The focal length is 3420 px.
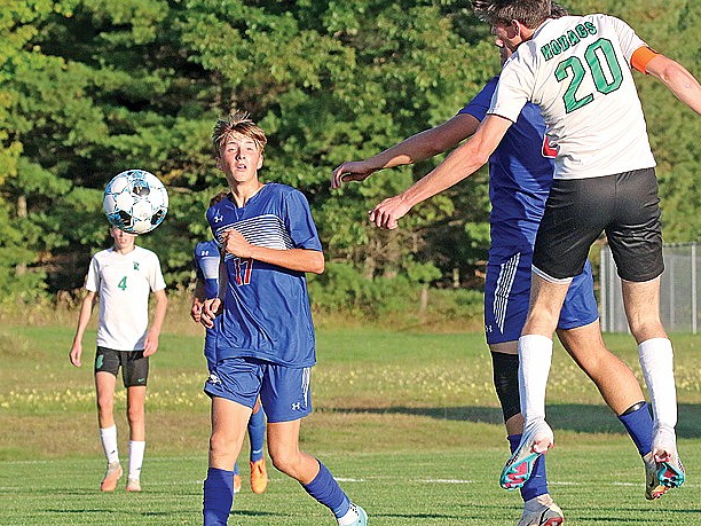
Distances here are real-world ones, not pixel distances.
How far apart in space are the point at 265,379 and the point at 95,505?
9.81 meters

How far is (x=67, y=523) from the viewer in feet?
75.2

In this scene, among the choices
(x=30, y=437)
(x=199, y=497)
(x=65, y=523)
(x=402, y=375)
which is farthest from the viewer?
(x=402, y=375)

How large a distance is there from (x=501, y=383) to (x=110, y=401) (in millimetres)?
13168

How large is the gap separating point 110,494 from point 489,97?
39.3ft

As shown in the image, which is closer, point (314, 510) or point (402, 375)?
point (314, 510)

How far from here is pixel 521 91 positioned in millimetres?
15351

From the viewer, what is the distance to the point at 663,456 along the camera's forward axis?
15.7m

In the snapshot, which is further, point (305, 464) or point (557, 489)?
point (557, 489)

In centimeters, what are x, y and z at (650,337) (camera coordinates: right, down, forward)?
(147, 36, 1672)

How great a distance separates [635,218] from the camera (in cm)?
1574

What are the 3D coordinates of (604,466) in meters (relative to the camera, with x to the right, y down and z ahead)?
(2.58, 2.07, 34.69)

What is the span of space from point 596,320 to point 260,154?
6.86 feet

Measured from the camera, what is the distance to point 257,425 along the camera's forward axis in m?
25.0

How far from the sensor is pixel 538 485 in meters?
17.4

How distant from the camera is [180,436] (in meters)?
47.9

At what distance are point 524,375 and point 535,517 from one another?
98 centimetres

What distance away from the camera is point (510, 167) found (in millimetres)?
17911

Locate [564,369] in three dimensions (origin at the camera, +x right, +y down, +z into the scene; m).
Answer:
(4.87, 2.43, 77.97)

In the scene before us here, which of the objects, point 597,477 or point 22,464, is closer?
point 597,477

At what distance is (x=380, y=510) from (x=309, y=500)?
2.57 m

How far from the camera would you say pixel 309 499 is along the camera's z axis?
1073 inches

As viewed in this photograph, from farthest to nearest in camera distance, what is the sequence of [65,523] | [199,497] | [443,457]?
[443,457]
[199,497]
[65,523]
